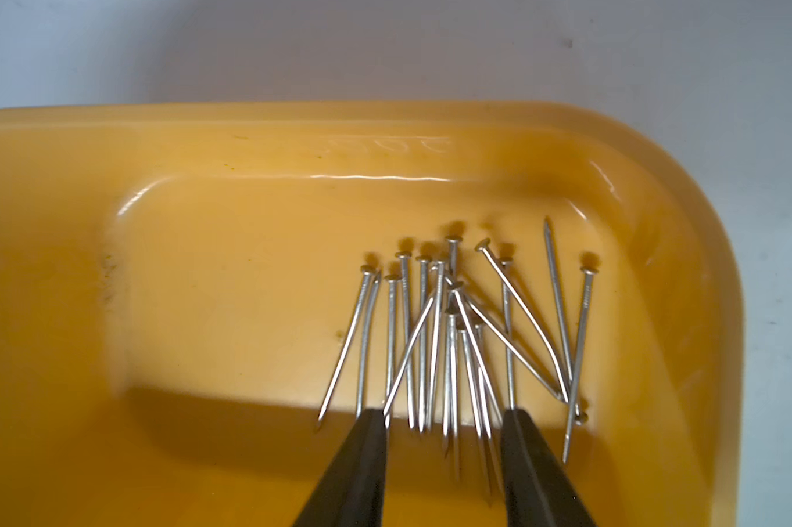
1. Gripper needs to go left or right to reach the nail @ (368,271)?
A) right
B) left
B
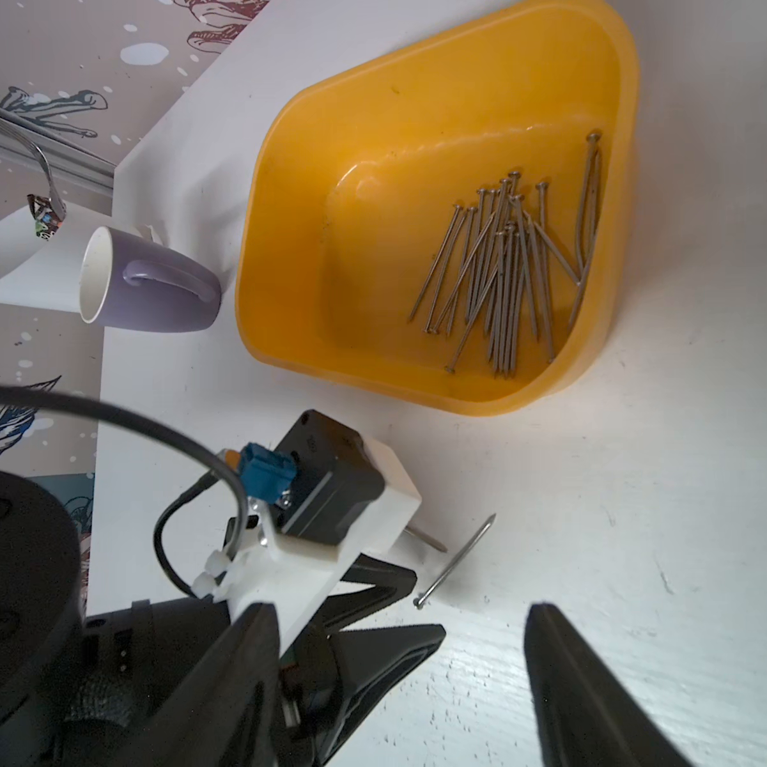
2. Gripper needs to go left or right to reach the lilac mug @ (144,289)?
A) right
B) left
B
